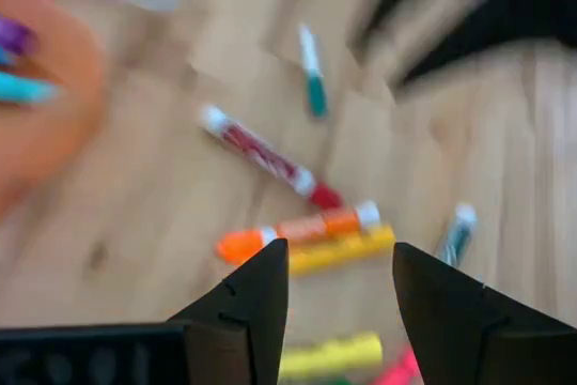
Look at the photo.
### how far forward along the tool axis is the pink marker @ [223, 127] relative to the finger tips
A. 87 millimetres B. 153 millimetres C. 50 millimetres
B

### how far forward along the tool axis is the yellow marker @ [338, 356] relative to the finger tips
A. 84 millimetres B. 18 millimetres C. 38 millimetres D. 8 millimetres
A

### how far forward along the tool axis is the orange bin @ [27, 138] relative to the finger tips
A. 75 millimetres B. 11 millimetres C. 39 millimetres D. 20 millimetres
A

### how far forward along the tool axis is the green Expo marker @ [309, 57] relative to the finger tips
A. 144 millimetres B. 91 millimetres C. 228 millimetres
C

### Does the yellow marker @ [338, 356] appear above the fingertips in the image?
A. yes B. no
B

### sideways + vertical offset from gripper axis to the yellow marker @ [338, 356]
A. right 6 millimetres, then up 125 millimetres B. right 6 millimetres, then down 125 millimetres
B

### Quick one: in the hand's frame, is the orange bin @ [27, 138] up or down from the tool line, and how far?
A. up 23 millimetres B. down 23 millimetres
A

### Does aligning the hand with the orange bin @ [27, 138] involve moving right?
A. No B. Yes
A

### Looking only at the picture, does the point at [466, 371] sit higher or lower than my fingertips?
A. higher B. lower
B

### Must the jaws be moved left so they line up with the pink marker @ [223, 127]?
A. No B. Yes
B

